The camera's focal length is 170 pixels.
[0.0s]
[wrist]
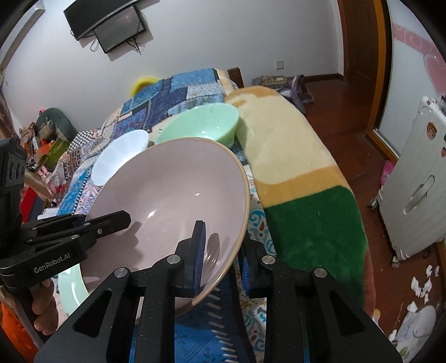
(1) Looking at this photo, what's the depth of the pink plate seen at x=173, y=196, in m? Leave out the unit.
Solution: 0.169
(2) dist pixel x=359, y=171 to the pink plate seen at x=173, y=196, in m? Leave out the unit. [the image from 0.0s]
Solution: 1.084
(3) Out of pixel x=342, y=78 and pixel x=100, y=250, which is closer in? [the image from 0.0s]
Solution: pixel x=100, y=250
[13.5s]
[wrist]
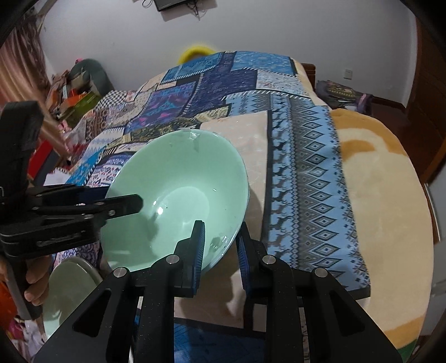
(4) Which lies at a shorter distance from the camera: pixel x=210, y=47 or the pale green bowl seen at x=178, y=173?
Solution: pale green bowl seen at x=178, y=173
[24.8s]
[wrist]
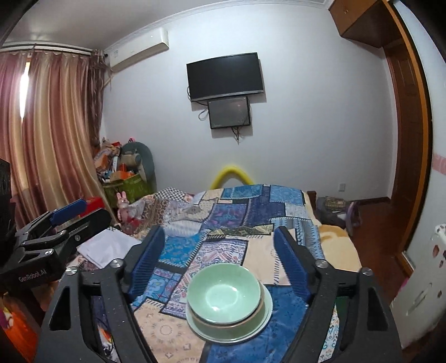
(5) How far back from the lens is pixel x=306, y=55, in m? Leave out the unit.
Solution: 1.220
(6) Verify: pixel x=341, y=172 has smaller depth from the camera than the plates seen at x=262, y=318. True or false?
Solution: false
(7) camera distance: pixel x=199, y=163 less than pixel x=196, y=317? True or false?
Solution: false
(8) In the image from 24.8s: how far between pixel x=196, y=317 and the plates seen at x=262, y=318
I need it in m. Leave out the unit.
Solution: 0.132
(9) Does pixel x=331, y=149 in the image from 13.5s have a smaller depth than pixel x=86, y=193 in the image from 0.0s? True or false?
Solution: true
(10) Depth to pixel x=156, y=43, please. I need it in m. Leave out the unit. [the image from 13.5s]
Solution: 0.970
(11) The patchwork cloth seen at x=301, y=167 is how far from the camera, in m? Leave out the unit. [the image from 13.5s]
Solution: 0.170
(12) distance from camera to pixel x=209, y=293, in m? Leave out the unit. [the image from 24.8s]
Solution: 0.333
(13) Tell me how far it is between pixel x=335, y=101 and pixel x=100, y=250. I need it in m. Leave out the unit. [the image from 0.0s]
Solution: 1.812
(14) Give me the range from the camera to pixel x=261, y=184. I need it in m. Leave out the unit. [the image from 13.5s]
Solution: 0.176
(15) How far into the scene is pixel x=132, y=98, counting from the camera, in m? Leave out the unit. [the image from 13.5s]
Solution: 0.626
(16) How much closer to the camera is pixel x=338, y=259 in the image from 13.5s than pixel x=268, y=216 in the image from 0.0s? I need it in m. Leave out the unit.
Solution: 0.072
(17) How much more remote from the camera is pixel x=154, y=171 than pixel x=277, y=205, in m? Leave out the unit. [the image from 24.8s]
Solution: 1.166
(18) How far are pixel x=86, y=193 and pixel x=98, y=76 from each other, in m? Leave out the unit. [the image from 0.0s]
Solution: 1.417
